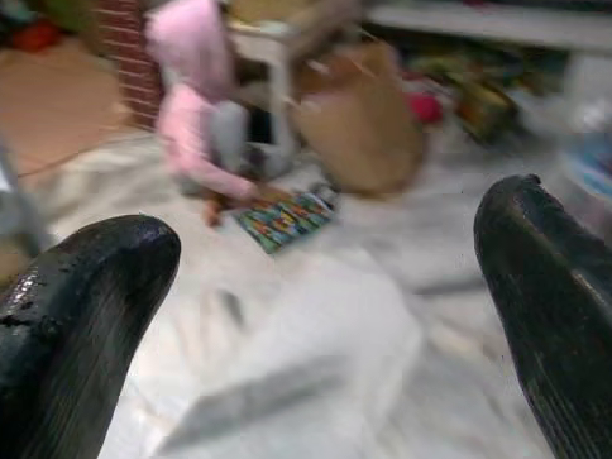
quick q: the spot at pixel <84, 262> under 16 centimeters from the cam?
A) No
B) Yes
B

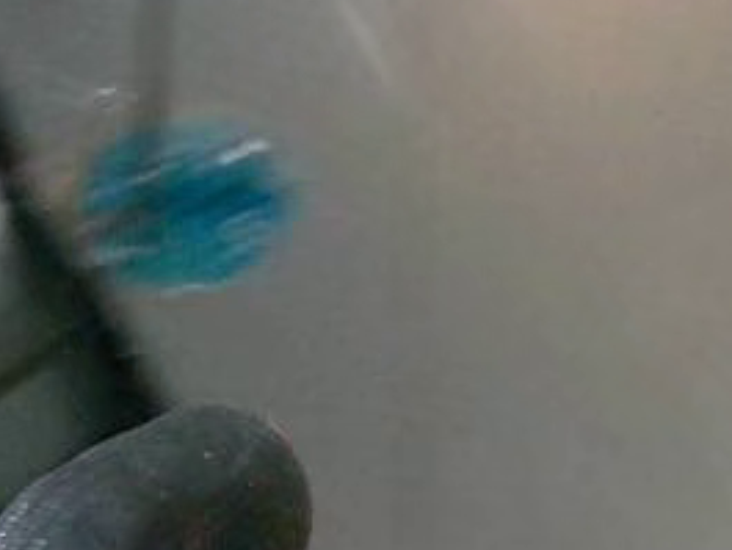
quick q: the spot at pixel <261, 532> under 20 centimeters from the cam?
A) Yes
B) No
A

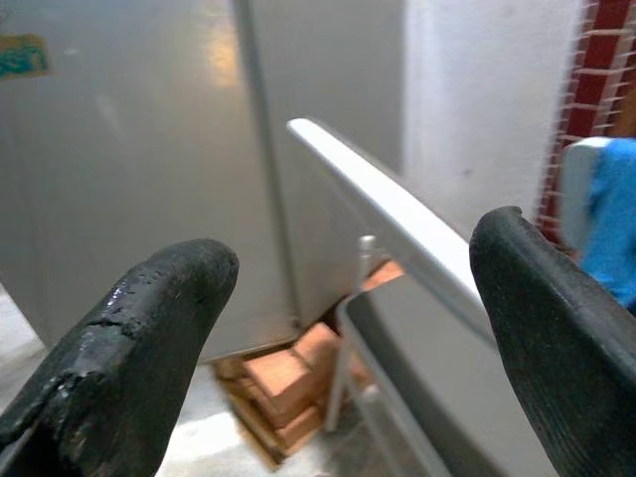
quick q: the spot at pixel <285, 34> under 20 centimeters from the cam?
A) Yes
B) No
B

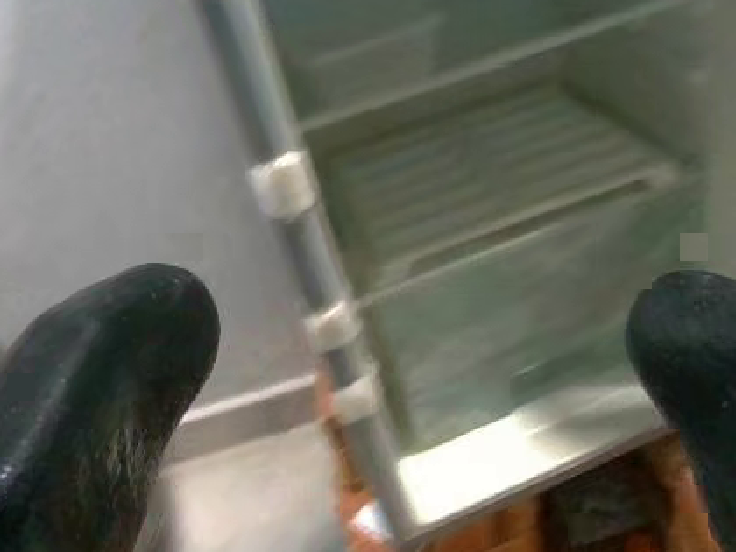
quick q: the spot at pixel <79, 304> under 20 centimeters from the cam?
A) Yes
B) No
A

